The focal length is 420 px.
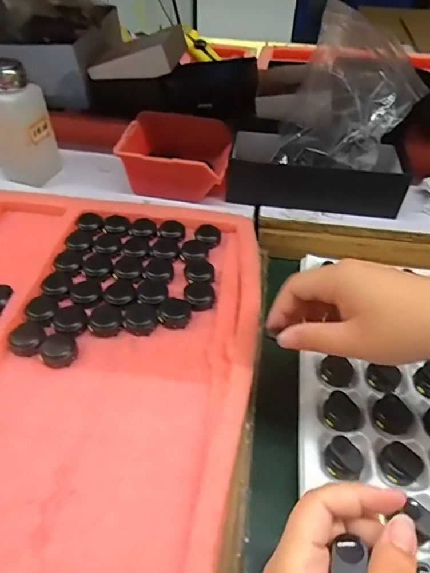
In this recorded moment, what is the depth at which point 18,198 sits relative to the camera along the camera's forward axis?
0.490 m

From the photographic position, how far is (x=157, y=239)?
455mm

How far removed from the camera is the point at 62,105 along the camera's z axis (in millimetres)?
592

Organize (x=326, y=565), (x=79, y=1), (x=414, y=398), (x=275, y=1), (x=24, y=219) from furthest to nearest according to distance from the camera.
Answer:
(x=275, y=1) → (x=79, y=1) → (x=24, y=219) → (x=414, y=398) → (x=326, y=565)

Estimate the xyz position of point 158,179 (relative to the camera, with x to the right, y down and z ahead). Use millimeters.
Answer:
(-67, -125, 495)

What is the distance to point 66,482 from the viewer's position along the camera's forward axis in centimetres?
28.4

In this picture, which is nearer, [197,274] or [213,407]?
[213,407]

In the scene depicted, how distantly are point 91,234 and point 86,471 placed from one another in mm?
253

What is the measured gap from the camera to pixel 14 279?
1.340 ft

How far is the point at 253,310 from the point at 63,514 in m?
0.216

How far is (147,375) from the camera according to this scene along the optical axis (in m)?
0.347

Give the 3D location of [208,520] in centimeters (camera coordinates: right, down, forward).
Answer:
(-0.4, 14.3, 25.7)

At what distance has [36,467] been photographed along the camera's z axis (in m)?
0.290

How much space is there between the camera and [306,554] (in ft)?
0.659

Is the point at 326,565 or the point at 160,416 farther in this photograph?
the point at 160,416

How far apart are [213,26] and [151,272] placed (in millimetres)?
2186

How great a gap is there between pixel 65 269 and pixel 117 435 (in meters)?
0.185

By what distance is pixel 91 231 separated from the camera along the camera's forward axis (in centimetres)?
46.1

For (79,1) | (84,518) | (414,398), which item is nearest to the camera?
(84,518)

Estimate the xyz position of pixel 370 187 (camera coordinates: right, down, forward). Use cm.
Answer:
(17.7, -11.3, 48.1)

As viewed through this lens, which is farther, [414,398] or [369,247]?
[369,247]

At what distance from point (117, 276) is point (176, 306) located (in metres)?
0.071

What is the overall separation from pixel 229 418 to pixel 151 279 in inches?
6.53
